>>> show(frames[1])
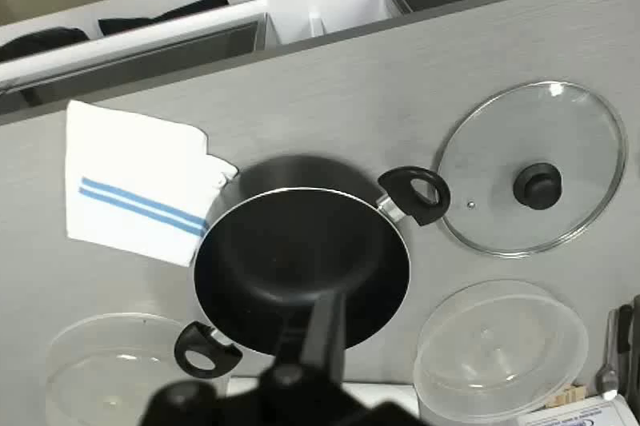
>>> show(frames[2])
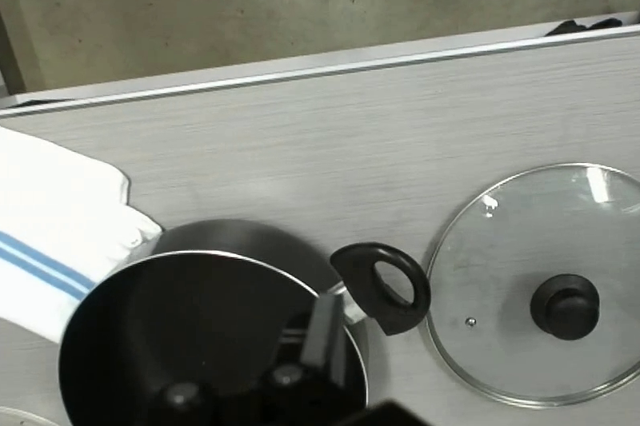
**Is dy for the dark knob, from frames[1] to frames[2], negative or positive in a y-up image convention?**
negative

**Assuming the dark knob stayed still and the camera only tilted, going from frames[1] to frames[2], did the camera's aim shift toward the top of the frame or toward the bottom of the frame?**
toward the top of the frame

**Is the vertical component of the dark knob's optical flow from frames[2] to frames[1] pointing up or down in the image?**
up

